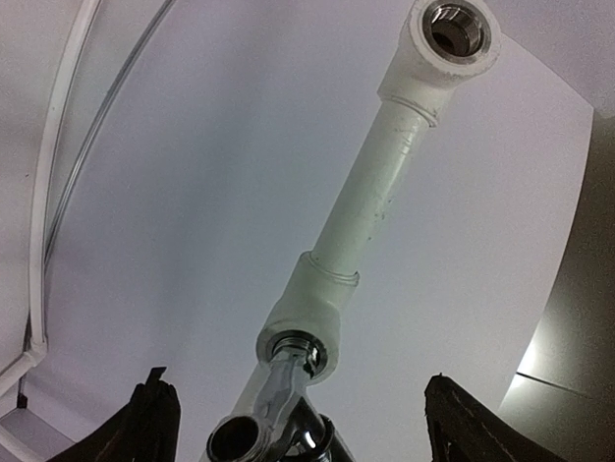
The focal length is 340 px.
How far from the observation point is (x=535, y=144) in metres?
0.572

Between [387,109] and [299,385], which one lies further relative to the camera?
[387,109]

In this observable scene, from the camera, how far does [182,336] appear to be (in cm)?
51.9

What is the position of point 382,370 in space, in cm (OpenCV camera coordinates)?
(13.1, 24.1, 54.5)

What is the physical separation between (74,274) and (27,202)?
0.595 feet

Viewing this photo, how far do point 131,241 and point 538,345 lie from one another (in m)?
0.827

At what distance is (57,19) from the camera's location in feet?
0.887

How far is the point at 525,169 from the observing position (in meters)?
0.569

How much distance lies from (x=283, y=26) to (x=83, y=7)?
34.2cm

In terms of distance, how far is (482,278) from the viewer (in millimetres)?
560

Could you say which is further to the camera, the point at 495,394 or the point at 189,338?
the point at 495,394

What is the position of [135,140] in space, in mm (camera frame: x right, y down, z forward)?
(-291, -154, 509)

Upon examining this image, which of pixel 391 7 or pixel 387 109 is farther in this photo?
pixel 391 7

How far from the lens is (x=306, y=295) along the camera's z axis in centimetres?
16.5

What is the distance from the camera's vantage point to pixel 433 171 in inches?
21.70

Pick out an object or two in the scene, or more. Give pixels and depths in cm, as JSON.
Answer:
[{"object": "white fitting", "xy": [300, 332], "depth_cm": 15.1}, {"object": "silver-grey faucet", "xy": [273, 417], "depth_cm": 9.9}]

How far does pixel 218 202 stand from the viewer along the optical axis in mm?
523

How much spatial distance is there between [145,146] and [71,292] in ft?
0.972
